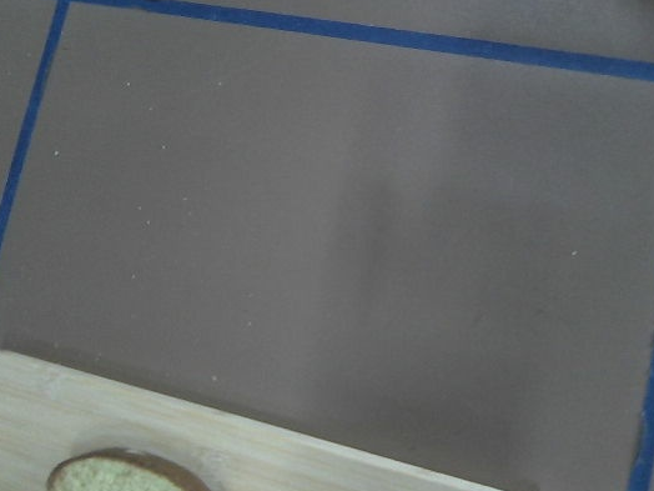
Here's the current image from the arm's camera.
**Question:** What's the depth of pixel <476, 148> in this frame (inches)? Format: JSON
**Answer:** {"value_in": 12.7}

**Question:** How far away does pixel <446, 93> sit from the point where this was shot (inches)? Format: JSON
**Answer:** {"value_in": 12.9}

**Question:** I need the actual distance from pixel <476, 148> to pixel <453, 479>, not the on-screen one. Give it in inches. Format: JSON
**Answer:** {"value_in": 7.1}

**Question:** What's the camera's distance to pixel <453, 479> (inches)? Format: JSON
**Answer:** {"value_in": 11.9}

**Question:** Would you say pixel <63, 320> sits under 7 inches away from the camera? Format: JSON
**Answer:** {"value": false}

**Question:** the depth at pixel <236, 234> (inches)? Format: JSON
**Answer:** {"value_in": 13.9}

**Question:** closer to camera: pixel <92, 89> or pixel <293, 456>? Format: JSON
**Answer:** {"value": "pixel <293, 456>"}

